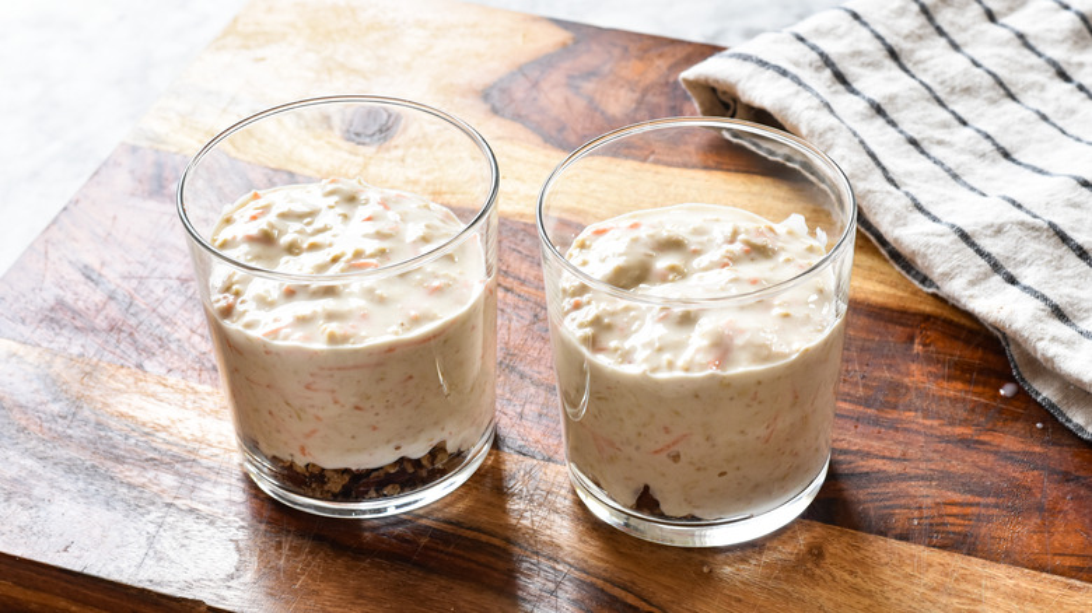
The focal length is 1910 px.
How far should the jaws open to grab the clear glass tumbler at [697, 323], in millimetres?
77 mm.
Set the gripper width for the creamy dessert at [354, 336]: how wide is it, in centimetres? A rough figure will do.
8 cm.
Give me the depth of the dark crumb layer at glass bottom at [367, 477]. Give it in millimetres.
532 mm.
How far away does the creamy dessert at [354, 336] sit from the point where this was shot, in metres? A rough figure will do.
0.50 m.
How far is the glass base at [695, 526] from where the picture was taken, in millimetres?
520 mm.
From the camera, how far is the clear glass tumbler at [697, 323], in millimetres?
487 mm.
